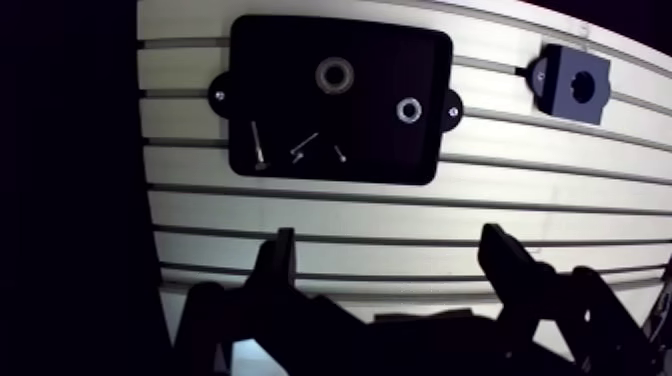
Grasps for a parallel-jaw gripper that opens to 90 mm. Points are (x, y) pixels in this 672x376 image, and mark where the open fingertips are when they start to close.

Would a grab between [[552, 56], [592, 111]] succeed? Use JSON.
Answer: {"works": false, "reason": "too_narrow"}

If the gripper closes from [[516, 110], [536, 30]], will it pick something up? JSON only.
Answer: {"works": false, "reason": "slips"}

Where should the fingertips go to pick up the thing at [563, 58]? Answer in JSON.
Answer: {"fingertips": [[567, 124], [578, 44]]}

